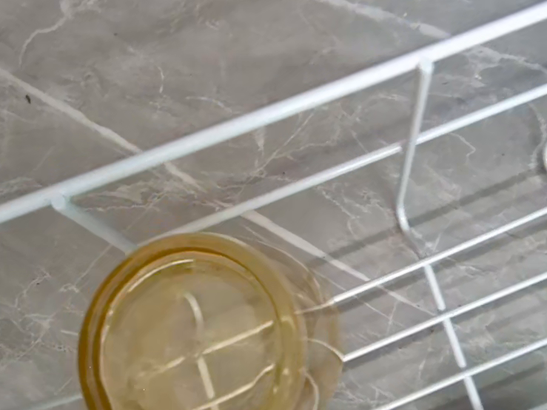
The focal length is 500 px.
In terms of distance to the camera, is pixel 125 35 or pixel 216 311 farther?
pixel 125 35

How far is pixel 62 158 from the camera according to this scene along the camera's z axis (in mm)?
279

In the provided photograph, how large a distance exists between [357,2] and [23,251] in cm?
21.3

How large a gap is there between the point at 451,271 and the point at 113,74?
20.1 cm

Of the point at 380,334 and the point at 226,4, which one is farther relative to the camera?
the point at 226,4

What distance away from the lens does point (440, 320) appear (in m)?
0.233

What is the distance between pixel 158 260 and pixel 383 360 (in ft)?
0.453

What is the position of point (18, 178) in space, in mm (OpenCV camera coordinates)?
(-130, -11, 280)

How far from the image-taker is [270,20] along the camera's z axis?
28.3 centimetres

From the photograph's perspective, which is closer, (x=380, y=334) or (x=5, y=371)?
(x=380, y=334)

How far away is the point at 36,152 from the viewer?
0.924 feet

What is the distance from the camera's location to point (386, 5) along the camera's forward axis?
277 mm

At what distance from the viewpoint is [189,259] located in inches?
5.57

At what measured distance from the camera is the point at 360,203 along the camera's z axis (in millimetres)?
254

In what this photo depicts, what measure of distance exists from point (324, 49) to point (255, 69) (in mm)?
38

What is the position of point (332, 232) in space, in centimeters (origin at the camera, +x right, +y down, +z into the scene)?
(3.1, 1.4, 25.2)

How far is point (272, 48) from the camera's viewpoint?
10.98 inches

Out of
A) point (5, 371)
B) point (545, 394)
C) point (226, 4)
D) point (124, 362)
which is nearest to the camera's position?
point (124, 362)

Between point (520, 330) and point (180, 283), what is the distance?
0.577 ft

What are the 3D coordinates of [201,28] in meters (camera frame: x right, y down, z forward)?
(-0.036, -0.087, 0.286)

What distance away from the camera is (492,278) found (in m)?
0.236

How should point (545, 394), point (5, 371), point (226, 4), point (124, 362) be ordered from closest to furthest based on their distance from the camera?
1. point (124, 362)
2. point (545, 394)
3. point (5, 371)
4. point (226, 4)

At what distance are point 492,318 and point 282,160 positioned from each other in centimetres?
13.1
